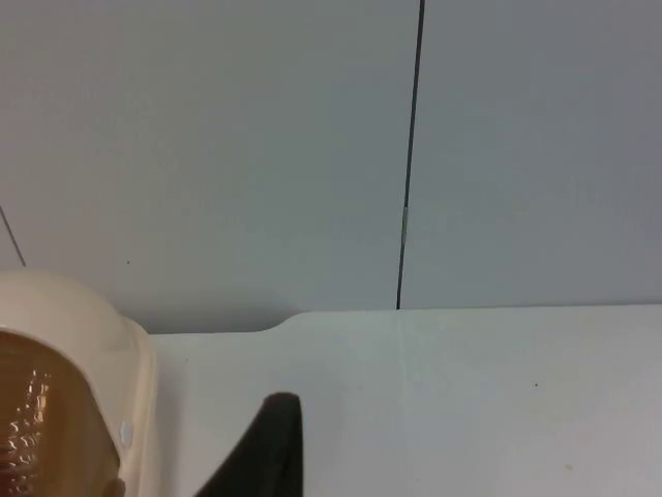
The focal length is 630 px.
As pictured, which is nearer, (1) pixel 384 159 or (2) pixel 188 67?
(2) pixel 188 67

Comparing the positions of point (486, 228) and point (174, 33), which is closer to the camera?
point (174, 33)

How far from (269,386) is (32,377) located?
29.6 centimetres

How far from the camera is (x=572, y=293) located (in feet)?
2.298

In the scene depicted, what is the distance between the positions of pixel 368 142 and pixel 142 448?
0.315 m

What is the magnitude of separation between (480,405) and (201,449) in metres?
0.266

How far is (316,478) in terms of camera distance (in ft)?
1.807

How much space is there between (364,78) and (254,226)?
7.39 inches

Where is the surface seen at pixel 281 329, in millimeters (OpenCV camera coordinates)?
(-53, 69, 690)

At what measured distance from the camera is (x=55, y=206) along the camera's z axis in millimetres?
610

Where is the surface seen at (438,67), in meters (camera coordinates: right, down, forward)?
(0.089, -0.163, 0.519)

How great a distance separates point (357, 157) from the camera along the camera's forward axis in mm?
576

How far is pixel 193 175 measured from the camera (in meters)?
0.587

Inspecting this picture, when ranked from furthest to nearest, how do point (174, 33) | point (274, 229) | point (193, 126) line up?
point (274, 229) → point (193, 126) → point (174, 33)

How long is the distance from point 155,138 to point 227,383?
0.248 meters

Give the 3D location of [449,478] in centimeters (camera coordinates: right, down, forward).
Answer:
(10.3, 18.4, 54.9)

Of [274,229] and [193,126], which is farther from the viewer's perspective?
[274,229]

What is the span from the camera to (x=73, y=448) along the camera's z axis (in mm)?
375

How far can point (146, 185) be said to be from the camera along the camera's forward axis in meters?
0.595

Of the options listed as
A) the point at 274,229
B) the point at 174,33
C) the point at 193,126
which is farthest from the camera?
the point at 274,229

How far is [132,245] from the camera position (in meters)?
0.643

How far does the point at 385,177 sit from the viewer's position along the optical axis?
1.937 feet

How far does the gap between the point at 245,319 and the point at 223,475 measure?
643 millimetres
